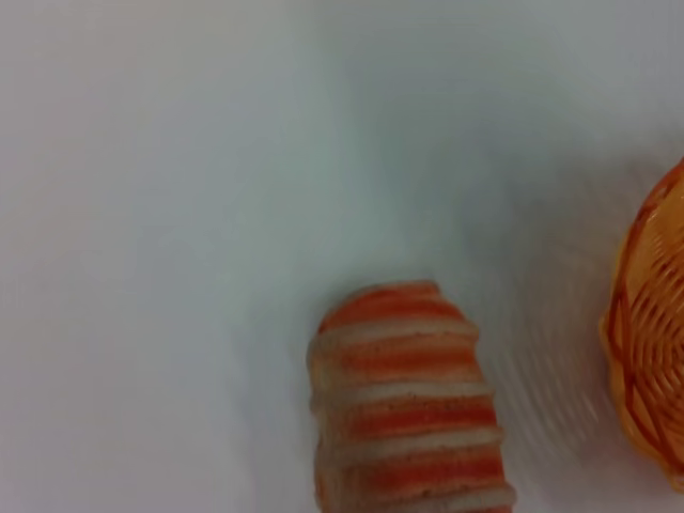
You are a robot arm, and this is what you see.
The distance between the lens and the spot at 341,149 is 269 millimetres.
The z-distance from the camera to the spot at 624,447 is 252 millimetres.
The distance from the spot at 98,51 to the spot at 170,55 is 27 millimetres.
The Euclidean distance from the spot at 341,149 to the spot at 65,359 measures 131 millimetres.
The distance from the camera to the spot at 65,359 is 216 millimetres.
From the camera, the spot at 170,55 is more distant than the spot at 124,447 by 55 millimetres.
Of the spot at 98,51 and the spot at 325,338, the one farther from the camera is the spot at 98,51.
